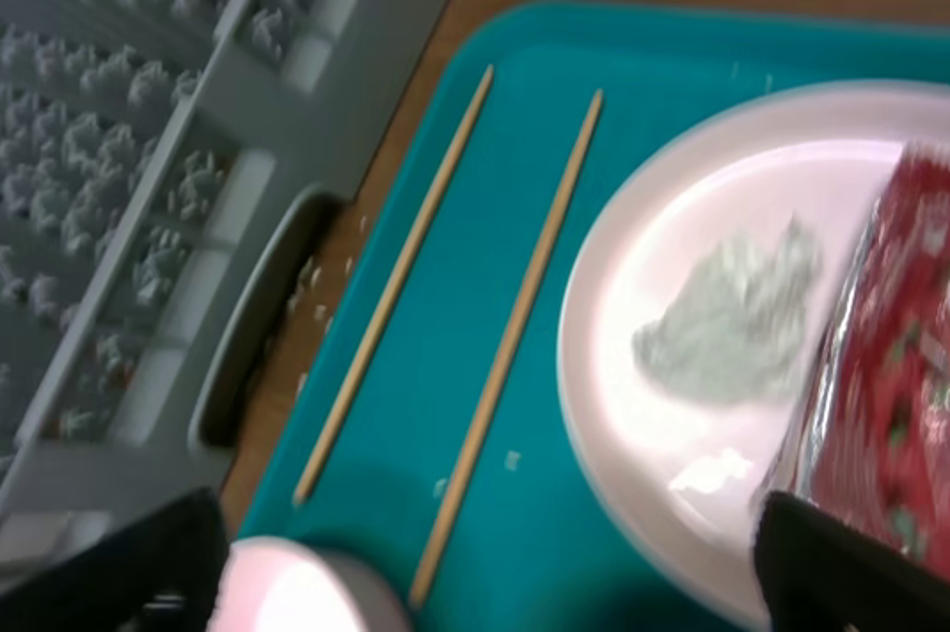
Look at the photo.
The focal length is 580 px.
Find the distance between the wrapper at (x=886, y=460) and the camera. (Unit: m) No need to be exact. Answer in JSON.
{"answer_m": 0.18}
How far should the hand move laterally to line up with the wrapper at (x=886, y=460)? (Unit: m) No need to be exact. Answer in JSON. Use signs: + is right.
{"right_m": 0.12}
